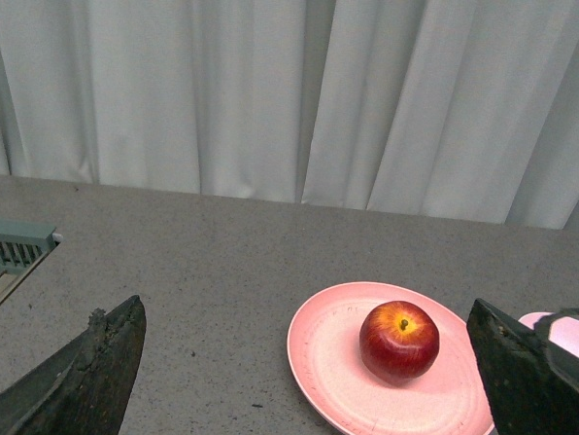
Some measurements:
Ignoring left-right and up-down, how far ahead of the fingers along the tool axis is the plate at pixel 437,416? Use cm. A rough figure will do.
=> It's 17 cm.
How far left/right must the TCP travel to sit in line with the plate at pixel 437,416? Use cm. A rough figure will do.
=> Something like 16 cm right.
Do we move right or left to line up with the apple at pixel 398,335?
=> From what I can see, right.
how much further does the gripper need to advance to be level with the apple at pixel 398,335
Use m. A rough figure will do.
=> It's 0.21 m.
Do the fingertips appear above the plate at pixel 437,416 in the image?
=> Yes.
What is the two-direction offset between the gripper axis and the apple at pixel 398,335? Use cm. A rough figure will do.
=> Move 12 cm right and 21 cm down.
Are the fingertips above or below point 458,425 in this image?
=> The fingertips appear above point 458,425 in the image.
